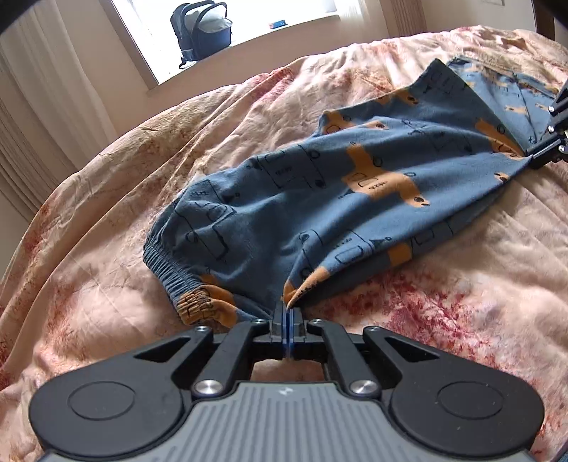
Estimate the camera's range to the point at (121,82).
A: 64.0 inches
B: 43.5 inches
B: 43.5 inches
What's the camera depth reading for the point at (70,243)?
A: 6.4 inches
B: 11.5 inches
B: 11.5 inches
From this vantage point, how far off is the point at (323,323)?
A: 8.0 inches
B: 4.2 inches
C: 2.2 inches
B: 4.2 inches
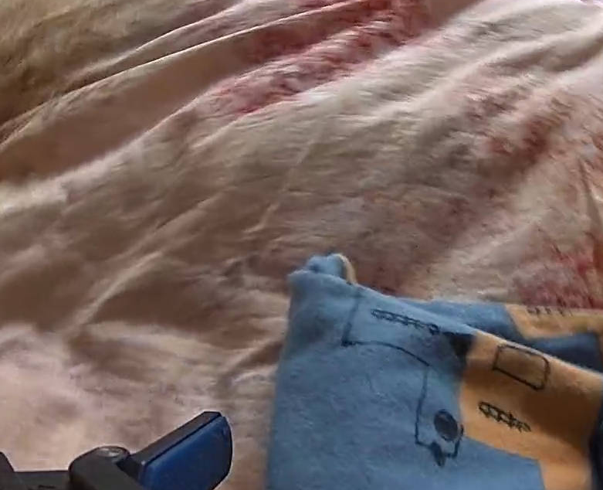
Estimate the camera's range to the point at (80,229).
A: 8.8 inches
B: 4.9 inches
A: 8.8 inches
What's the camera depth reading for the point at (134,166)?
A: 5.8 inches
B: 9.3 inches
B: 9.3 inches
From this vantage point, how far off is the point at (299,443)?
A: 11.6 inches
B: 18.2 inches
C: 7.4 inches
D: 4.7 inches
D: 4.7 inches
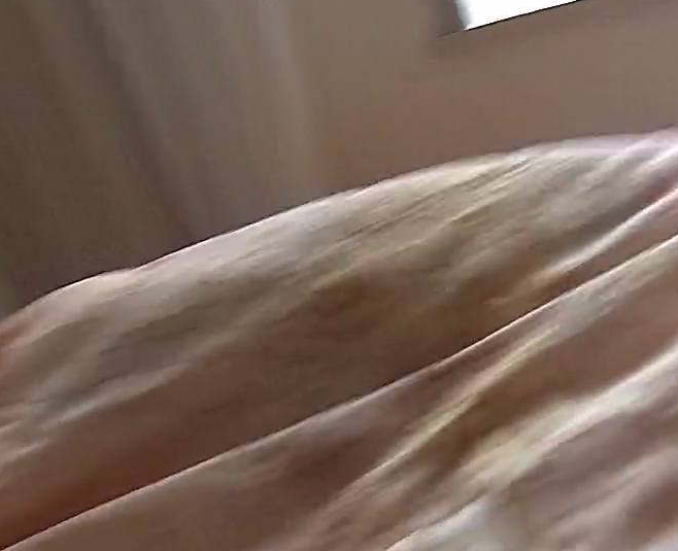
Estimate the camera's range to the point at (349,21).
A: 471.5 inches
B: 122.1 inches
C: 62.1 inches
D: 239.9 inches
C: 62.1 inches
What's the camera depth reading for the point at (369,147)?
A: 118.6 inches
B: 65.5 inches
B: 65.5 inches
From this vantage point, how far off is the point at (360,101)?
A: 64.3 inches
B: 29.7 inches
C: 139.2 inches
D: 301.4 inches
A: 64.3 inches
